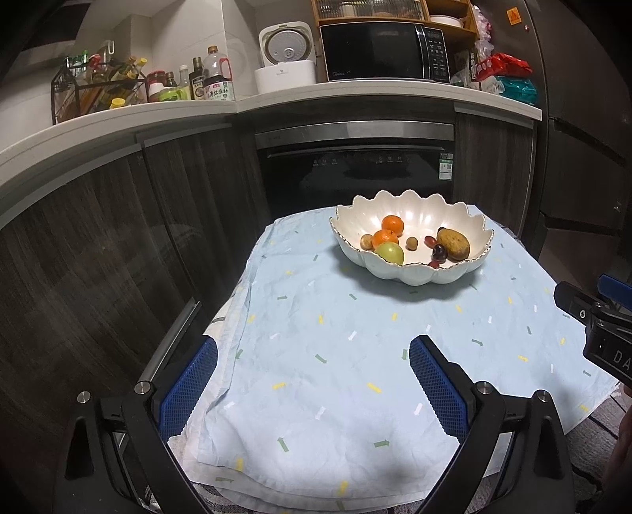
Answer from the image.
<question>Estimate, in the real 3D scene, the distance from point <331, 344> to point <296, 119>.</question>
<answer>They're about 58.9cm apart.</answer>
<question>Does point <296, 119> or point <186, 192> sit farther from the camera?</question>
<answer>The farther one is point <296, 119>.</answer>
<question>Find how much deeper point <386, 240> is than point <331, 344> in this image.</question>
<answer>Around 10.5cm deeper.</answer>
<question>Depth reading at point <125, 337>?</question>
<answer>Close to 27.1cm.</answer>
<question>Does point <299, 79> lie farther from the camera than point <202, 263>?</question>
<answer>yep</answer>
<question>What is the direct line distance between point <299, 79> and point <386, 240>?</question>
<answer>About 73.4cm, straight-line.</answer>
